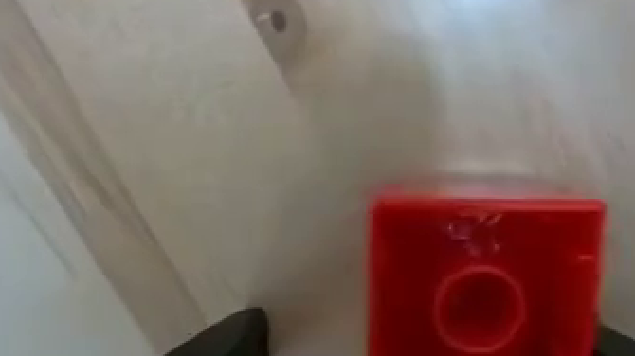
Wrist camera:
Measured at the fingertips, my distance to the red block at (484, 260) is 3.6 cm.
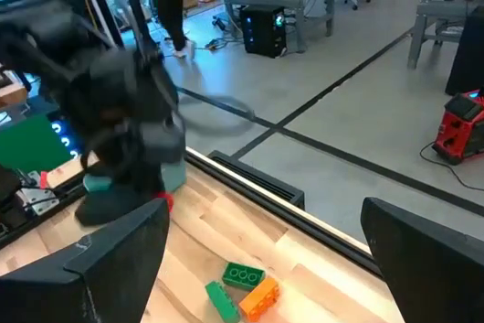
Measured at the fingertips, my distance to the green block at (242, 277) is 39.7 cm.
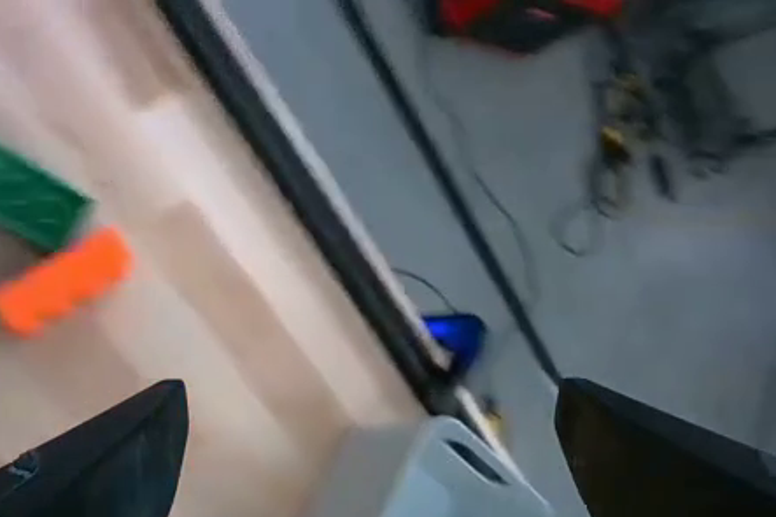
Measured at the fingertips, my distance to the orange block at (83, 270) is 20.7 cm.
